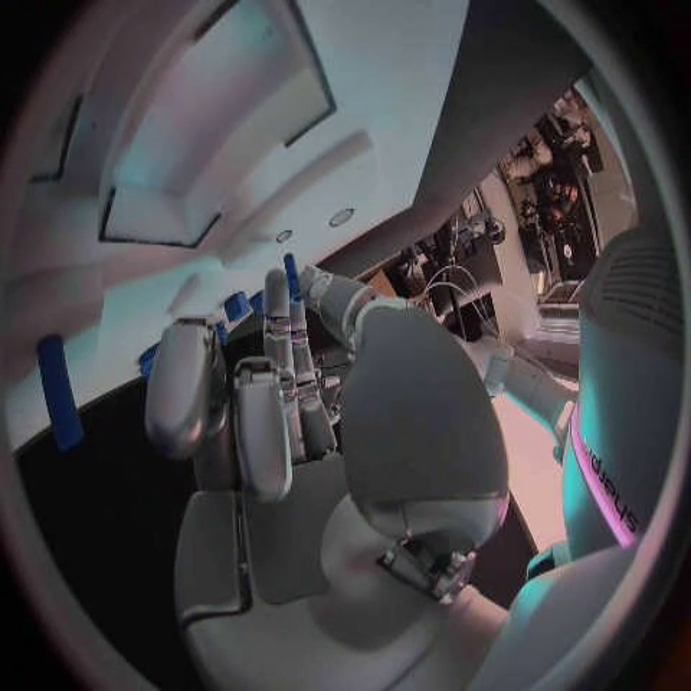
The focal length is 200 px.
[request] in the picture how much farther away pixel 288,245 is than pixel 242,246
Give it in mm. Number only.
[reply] 37
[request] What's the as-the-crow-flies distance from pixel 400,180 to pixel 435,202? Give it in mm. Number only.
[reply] 160
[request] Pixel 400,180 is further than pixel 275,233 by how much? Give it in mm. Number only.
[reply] 23
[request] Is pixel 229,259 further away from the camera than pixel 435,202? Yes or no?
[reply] no
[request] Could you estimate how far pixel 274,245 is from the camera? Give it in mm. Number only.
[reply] 128
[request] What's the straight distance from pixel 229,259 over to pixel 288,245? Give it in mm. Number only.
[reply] 49
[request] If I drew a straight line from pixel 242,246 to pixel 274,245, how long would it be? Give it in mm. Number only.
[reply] 28
